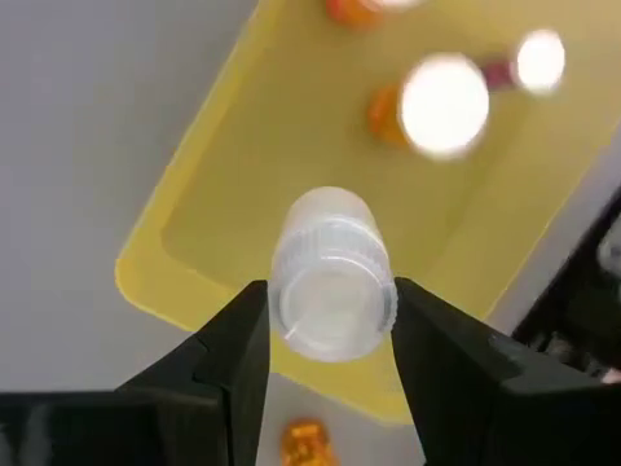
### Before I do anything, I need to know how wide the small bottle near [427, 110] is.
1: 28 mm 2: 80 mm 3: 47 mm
3

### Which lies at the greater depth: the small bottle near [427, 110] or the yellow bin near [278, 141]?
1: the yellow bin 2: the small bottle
1

